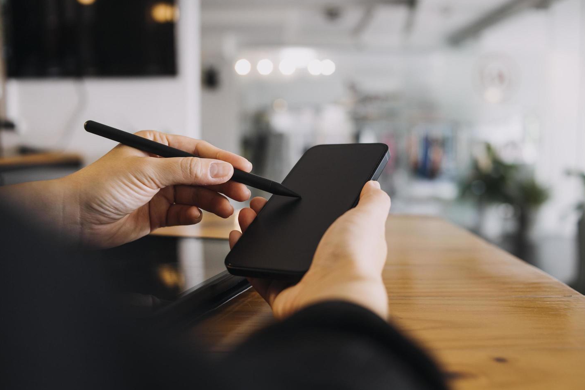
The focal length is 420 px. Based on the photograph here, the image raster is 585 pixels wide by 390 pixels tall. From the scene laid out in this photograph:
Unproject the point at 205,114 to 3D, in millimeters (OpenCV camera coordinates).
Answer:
(-877, -807, 4206)

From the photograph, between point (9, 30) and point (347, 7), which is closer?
point (9, 30)

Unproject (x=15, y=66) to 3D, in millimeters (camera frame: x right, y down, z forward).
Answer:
(-1594, -739, 2411)

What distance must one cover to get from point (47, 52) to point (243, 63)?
1.86 metres

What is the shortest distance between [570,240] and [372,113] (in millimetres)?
2046

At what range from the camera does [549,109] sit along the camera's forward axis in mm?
3632

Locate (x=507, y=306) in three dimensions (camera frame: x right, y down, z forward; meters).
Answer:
(0.20, 0.10, 0.39)

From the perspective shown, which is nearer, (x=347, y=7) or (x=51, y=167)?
(x=51, y=167)

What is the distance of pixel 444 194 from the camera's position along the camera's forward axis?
3795 mm

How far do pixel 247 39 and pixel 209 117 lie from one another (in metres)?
0.84

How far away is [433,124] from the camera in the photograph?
375 centimetres

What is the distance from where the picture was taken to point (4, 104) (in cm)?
243

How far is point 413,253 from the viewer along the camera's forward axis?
0.64m

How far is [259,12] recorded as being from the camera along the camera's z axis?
13.3ft

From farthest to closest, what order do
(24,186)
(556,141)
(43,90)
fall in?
(556,141), (43,90), (24,186)

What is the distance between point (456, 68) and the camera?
147 inches

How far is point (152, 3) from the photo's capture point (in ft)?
7.78

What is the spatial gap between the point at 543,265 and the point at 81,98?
128 inches

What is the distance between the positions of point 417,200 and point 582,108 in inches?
56.9

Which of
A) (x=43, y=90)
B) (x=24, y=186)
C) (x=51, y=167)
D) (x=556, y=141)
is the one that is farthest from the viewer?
(x=556, y=141)

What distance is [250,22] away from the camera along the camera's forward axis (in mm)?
4118

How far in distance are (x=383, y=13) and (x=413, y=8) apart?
1.04 ft

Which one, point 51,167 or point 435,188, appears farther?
point 435,188
